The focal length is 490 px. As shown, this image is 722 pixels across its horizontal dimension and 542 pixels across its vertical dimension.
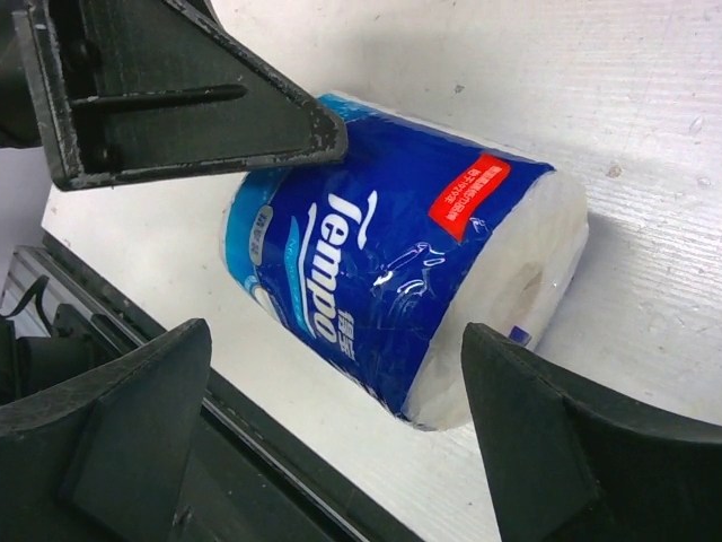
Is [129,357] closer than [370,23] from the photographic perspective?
Yes

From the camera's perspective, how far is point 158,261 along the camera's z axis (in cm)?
42.7

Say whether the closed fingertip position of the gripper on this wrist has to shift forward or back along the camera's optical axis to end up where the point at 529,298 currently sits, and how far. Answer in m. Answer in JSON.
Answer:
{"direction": "forward", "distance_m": 0.029}

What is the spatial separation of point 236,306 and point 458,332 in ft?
0.771

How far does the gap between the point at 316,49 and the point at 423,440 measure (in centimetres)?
26.4

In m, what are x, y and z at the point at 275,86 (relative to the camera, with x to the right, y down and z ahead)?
(-0.026, -0.057, 0.149)

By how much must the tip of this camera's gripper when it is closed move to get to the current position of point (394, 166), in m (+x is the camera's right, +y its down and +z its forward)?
(0.019, -0.052, 0.012)

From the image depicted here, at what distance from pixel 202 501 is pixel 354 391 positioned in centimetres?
15.4

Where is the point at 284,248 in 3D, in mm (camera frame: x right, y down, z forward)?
(-28, -8, 180)

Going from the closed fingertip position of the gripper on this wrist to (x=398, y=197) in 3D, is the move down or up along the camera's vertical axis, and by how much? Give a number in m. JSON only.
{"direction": "up", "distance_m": 0.041}

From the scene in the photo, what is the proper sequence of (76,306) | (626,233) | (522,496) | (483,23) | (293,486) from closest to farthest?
1. (522,496)
2. (626,233)
3. (483,23)
4. (293,486)
5. (76,306)

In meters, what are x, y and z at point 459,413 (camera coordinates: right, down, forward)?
(0.036, 0.053, 0.182)

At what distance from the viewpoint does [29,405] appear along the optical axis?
0.265ft

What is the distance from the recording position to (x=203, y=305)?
377 millimetres

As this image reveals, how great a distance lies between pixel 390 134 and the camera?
0.172 meters

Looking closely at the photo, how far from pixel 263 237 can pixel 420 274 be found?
0.070m

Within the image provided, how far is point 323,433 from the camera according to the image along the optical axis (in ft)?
0.947

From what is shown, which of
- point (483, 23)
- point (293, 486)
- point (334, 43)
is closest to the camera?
point (483, 23)

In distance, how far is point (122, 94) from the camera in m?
0.140

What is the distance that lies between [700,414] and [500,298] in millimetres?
95

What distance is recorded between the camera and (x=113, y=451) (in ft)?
0.276

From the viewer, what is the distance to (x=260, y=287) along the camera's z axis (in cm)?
19.7

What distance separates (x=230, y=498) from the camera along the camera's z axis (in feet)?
1.061

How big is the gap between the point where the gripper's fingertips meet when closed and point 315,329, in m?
0.031

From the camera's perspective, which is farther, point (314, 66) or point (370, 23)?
point (314, 66)

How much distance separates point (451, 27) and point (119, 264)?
1.224 feet

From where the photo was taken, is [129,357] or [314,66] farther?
[314,66]
